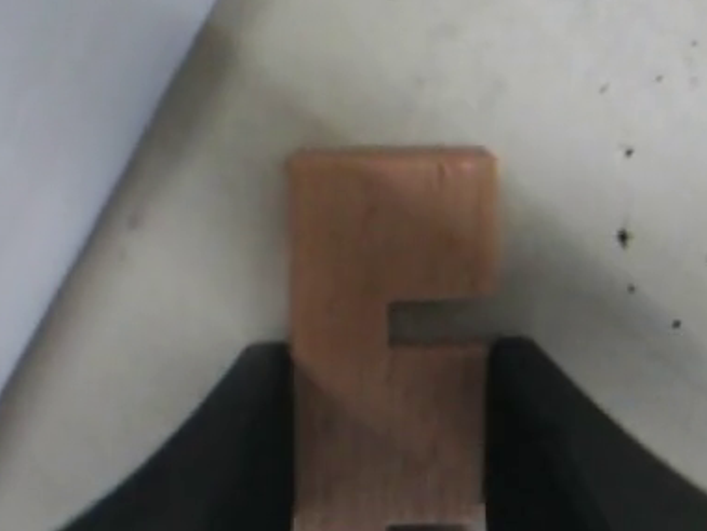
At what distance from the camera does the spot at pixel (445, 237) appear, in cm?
Approx. 11.0 centimetres.

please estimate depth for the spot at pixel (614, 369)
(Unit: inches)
Approx. 4.9 inches.

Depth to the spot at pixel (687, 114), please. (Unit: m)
Approx. 0.113 metres.

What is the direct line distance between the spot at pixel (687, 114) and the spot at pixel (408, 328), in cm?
Approx. 4.4 centimetres.

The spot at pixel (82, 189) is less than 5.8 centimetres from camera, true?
No.

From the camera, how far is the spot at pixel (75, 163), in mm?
Approx. 110 millimetres.

